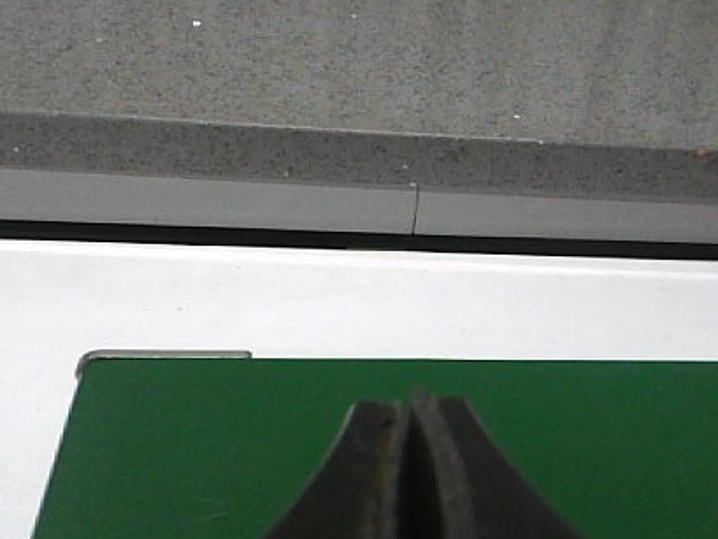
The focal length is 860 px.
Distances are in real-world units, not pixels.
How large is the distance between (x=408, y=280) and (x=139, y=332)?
17.7cm

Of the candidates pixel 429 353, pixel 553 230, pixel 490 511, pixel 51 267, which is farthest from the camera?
pixel 553 230

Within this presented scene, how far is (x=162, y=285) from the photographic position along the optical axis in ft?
1.858

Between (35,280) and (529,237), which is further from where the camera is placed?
(529,237)

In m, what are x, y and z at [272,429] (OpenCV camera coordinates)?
(-0.038, 0.071, 0.384)

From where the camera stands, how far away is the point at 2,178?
0.576 metres

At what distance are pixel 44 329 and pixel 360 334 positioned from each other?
188 millimetres

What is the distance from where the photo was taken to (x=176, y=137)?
550 millimetres

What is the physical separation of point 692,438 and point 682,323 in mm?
187

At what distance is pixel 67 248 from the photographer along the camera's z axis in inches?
23.25

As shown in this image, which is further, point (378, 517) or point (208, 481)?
point (208, 481)

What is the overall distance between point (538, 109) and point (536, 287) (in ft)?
0.403

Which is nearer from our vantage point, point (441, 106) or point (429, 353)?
point (429, 353)

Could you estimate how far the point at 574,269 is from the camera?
1.988 ft

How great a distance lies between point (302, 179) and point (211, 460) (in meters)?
0.247

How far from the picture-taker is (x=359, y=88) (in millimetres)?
595

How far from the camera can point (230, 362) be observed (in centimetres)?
41.4

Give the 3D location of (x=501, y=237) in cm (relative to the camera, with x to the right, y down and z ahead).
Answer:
(10.3, -2.3, 62.0)

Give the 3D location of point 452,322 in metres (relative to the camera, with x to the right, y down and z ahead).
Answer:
(0.060, 0.034, 0.553)

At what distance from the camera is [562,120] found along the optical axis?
57.7 centimetres

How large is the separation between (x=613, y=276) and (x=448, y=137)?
160 mm

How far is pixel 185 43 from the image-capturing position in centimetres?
63.6

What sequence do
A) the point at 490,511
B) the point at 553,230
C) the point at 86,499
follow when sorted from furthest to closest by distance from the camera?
the point at 553,230, the point at 86,499, the point at 490,511
